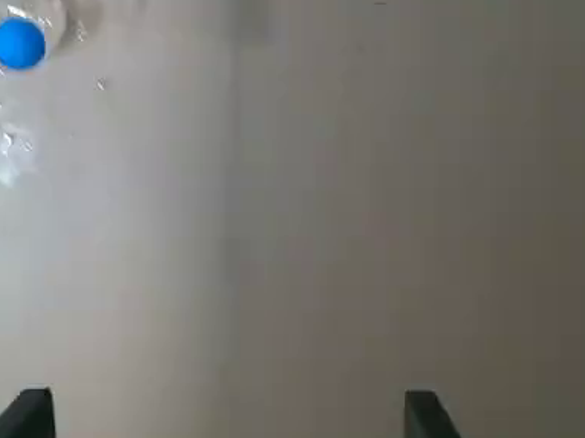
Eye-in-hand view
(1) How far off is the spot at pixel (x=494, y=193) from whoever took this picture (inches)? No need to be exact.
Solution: 23 in.
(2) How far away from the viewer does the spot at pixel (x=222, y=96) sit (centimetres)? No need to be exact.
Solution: 57 cm.
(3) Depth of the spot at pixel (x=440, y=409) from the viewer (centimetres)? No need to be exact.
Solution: 13 cm.
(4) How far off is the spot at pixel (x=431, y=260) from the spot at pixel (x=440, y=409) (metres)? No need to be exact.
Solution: 0.49 m.
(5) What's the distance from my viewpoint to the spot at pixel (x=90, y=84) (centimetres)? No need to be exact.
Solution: 57 cm.
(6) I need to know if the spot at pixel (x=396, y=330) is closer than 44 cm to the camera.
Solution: No.
